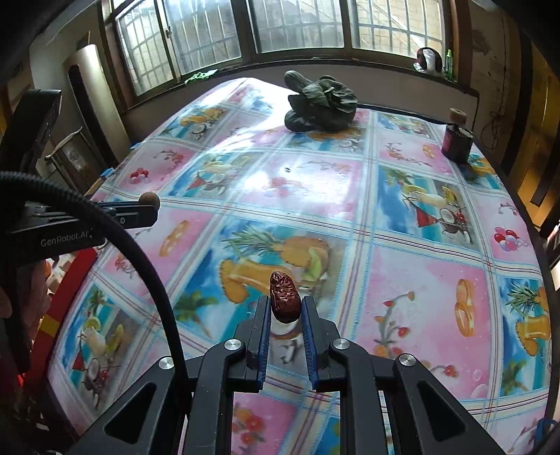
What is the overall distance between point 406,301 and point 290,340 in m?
0.10

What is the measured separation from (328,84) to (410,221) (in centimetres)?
35.4

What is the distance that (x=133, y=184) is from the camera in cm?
32.9

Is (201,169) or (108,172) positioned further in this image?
(108,172)

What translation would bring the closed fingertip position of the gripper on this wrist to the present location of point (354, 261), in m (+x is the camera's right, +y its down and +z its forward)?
(0.061, -0.026, 0.048)

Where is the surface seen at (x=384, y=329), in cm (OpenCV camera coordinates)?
(7.5, 5.9, 13.7)

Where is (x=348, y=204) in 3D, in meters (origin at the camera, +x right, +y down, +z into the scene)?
(0.071, -0.047, 0.220)

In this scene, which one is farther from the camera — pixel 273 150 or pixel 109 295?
pixel 273 150

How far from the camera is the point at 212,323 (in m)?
0.16

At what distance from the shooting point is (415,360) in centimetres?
6.3

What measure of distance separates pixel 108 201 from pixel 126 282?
0.24 m

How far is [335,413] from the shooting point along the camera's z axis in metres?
0.11

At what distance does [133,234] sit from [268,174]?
0.20 m

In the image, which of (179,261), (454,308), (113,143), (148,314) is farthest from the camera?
(113,143)

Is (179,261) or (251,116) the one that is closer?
(179,261)

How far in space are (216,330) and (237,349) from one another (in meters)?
0.09

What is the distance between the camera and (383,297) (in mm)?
153

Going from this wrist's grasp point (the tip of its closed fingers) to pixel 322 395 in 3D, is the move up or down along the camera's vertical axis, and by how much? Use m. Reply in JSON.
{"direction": "down", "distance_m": 0.060}

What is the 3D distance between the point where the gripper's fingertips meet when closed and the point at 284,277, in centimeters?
1.9

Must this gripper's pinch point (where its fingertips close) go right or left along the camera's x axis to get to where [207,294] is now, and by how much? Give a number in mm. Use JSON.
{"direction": "left", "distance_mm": 65}

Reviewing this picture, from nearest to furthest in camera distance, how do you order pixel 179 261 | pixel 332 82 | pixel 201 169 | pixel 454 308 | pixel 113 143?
pixel 454 308 → pixel 179 261 → pixel 201 169 → pixel 332 82 → pixel 113 143

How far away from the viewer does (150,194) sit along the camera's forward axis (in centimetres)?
17.1

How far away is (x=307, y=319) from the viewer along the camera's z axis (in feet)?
0.32

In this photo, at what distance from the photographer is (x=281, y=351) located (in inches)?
5.50

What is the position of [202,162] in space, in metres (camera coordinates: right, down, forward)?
(-0.137, -0.147, 0.333)

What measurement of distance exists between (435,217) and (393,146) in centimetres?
17.3

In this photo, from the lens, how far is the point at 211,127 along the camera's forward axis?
384mm
